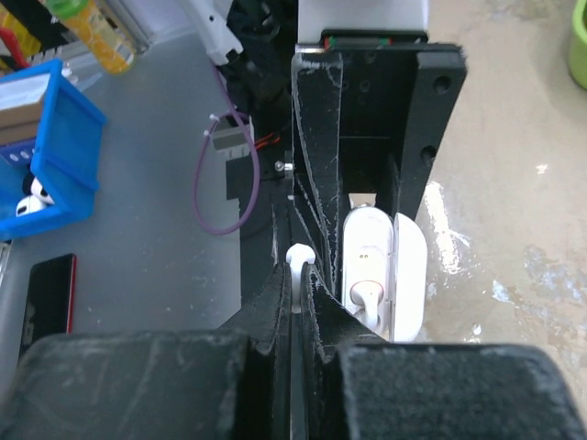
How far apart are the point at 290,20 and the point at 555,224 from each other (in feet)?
1.145

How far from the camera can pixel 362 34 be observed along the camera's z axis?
16.3 cm

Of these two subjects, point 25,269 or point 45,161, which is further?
point 25,269

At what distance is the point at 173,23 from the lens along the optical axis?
681 millimetres

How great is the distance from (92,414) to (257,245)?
0.439 meters

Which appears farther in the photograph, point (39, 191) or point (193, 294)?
point (39, 191)

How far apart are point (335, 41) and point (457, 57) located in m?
0.052

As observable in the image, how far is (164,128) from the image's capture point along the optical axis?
0.592 metres

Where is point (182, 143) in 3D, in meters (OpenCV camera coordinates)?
(-0.186, -0.130, 0.568)

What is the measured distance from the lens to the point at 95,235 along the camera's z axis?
0.543 m

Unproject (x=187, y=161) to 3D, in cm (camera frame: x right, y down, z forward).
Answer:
(-17.3, -9.8, 55.1)

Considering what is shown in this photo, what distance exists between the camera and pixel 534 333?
358 millimetres

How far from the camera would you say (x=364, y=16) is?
0.158 meters

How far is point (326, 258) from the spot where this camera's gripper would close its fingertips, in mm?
37

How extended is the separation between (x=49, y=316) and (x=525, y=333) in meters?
0.594

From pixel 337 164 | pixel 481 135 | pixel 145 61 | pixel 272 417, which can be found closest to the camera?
pixel 272 417

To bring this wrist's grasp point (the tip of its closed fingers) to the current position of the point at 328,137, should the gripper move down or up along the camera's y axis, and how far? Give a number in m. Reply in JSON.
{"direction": "up", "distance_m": 0.058}

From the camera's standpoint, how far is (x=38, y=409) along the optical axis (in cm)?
2.9

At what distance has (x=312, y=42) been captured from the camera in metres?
0.166

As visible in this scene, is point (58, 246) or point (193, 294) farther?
point (58, 246)

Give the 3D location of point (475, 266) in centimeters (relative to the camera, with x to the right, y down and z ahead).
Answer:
(19.3, 4.5, 39.6)

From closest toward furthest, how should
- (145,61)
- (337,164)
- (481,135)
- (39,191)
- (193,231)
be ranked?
(337,164) → (481,135) → (193,231) → (39,191) → (145,61)

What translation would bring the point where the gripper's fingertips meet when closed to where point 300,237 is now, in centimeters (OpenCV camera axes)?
(0.1, -0.2, 30.6)

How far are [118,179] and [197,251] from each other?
207 millimetres

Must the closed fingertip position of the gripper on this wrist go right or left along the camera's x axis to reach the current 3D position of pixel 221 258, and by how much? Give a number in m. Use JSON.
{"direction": "left", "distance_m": 0.102}

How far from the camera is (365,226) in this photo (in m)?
0.170

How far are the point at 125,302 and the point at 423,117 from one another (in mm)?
461
